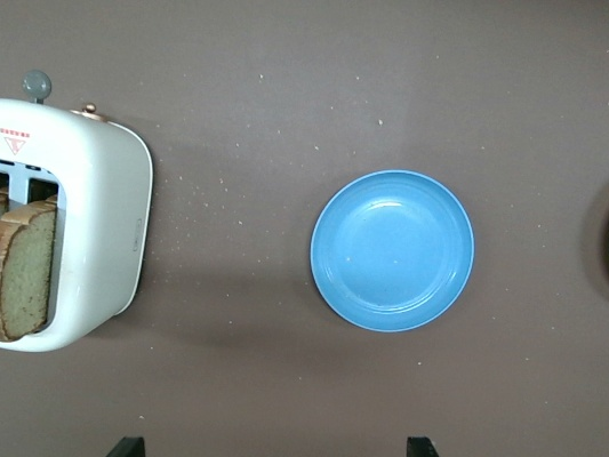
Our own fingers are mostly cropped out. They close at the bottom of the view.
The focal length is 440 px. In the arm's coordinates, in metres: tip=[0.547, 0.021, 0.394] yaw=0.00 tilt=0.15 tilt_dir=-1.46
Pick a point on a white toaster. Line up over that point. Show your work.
White toaster: at (41, 149)
Spot straight below the gripper: (291, 254)
Offset right in the image ≈ -0.203 m
Offset up in the image ≈ 0.124 m
Image right, in the arm's axes = (cos(yaw), sin(yaw)) = (cos(0.00), sin(0.00)) = (1.000, 0.000)
Image up, in the arm's axes = (-sin(yaw), cos(yaw)) = (0.000, 1.000)
Move = offset right · image right + offset up · image up = -0.203 · (1.000, 0.000) + 0.124 · (0.000, 1.000) = (-0.203, 0.124) m
Target = tip + move = (0.547, 0.021) + (-0.203, 0.124) = (0.344, 0.145) m
Distance to move = √((-0.203)² + 0.124²) = 0.238 m
Already lined up (within 0.02 m)? 0.238 ≥ 0.02, so no
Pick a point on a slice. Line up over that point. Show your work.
Slice: at (16, 246)
Spot straight below the gripper: (291, 254)
Offset right in the image ≈ -0.201 m
Offset up in the image ≈ 0.051 m
Image right, in the arm's axes = (cos(yaw), sin(yaw)) = (cos(0.00), sin(0.00)) = (1.000, 0.000)
Image up, in the arm's axes = (-sin(yaw), cos(yaw)) = (0.000, 1.000)
Move = offset right · image right + offset up · image up = -0.201 · (1.000, 0.000) + 0.051 · (0.000, 1.000) = (-0.201, 0.051) m
Target = tip + move = (0.547, 0.021) + (-0.201, 0.051) = (0.346, 0.072) m
Distance to move = √((-0.201)² + 0.051²) = 0.207 m
Already lined up (within 0.02 m)? 0.207 ≥ 0.02, so no
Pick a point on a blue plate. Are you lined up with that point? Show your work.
Blue plate: at (391, 254)
Spot straight below the gripper: (291, 254)
Offset right in the image ≈ 0.125 m
Offset up in the image ≈ -0.002 m
Image right, in the arm's axes = (cos(yaw), sin(yaw)) = (cos(0.00), sin(0.00)) = (1.000, 0.000)
Image up, in the arm's axes = (-sin(yaw), cos(yaw)) = (0.000, 1.000)
Move = offset right · image right + offset up · image up = 0.125 · (1.000, 0.000) + (-0.002) · (0.000, 1.000) = (0.125, -0.002) m
Target = tip + move = (0.547, 0.021) + (0.125, -0.002) = (0.672, 0.019) m
Distance to move = √(0.125² + (-0.002)²) = 0.125 m
Lined up (within 0.02 m)? 0.125 ≥ 0.02, so no
